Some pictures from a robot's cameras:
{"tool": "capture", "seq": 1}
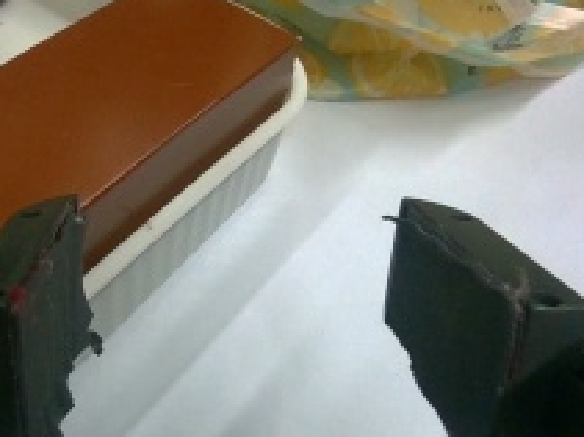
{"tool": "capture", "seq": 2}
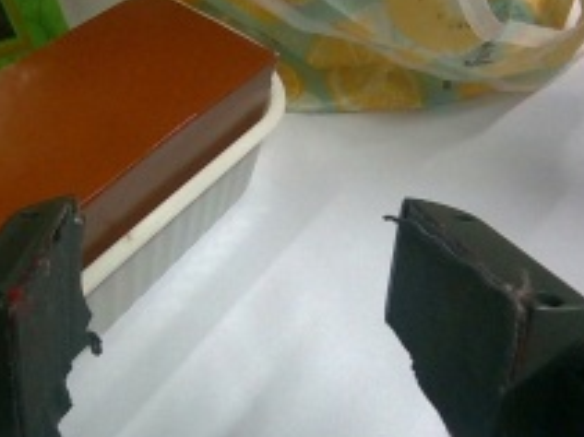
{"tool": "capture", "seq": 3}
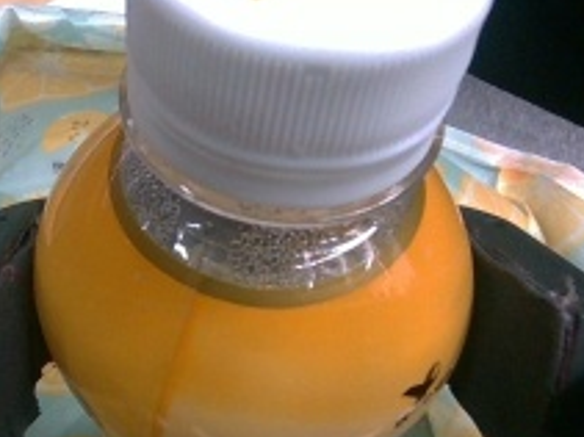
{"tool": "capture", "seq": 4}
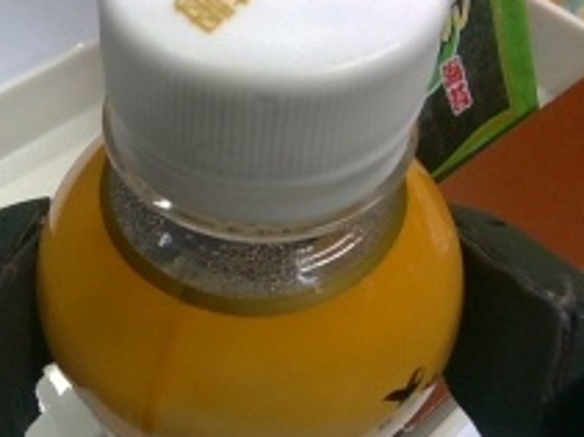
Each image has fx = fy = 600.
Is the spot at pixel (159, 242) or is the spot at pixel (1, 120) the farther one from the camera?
spot at pixel (1, 120)
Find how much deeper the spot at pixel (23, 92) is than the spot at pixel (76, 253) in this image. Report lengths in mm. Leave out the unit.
158
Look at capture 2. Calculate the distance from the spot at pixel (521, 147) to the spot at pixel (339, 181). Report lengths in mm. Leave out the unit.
84
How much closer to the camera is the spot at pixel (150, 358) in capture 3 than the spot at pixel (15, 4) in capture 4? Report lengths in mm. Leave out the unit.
239
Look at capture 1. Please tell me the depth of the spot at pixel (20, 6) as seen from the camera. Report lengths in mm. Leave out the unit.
237
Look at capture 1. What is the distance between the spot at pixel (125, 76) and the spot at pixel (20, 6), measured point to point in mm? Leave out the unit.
131
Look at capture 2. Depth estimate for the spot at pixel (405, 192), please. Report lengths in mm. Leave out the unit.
231
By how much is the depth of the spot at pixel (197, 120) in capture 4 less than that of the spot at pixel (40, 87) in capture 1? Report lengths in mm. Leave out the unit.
80
